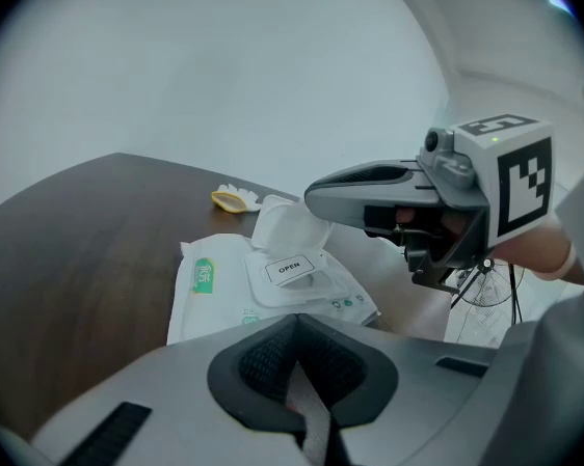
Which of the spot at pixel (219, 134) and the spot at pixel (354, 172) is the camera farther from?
the spot at pixel (219, 134)

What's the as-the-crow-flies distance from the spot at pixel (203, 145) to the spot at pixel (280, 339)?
0.727 metres

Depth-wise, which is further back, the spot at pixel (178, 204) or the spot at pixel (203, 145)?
the spot at pixel (203, 145)

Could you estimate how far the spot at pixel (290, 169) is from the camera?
0.787 metres

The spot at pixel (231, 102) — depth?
0.513 metres

